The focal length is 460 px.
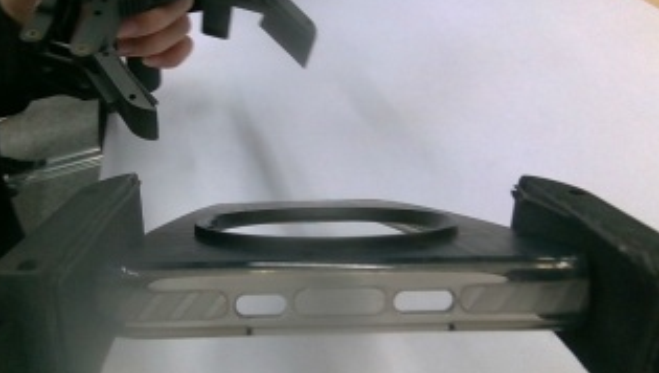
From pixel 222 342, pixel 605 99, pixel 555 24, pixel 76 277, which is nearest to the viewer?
pixel 76 277

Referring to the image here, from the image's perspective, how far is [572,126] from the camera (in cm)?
32.8

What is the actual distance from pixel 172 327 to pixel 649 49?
1.442 feet

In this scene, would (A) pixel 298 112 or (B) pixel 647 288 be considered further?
(A) pixel 298 112

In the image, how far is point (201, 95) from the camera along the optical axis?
38.7 cm

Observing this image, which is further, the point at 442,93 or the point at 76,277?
the point at 442,93

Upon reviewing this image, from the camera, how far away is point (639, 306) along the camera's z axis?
0.239 ft

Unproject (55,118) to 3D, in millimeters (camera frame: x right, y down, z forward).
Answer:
(-1044, -258, 1617)

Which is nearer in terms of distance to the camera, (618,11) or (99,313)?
(99,313)

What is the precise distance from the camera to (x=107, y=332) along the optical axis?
0.239 feet

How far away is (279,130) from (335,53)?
0.115 metres

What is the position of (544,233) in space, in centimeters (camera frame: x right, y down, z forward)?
(4.2, 0.9, 9.4)

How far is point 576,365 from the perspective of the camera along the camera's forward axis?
0.220 metres

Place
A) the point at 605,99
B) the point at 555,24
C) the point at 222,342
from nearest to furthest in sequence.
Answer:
the point at 222,342
the point at 605,99
the point at 555,24

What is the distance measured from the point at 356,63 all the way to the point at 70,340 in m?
0.367

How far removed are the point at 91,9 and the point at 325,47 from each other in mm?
258

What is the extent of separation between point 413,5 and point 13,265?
46.9 cm

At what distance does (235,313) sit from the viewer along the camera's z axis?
0.241ft

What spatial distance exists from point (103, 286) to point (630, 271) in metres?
0.082

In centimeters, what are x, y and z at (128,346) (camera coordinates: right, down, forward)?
(-10.8, 8.6, 23.6)

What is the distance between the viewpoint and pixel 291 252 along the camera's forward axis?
0.257 feet

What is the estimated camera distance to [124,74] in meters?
0.184

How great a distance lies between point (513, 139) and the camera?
0.323 m
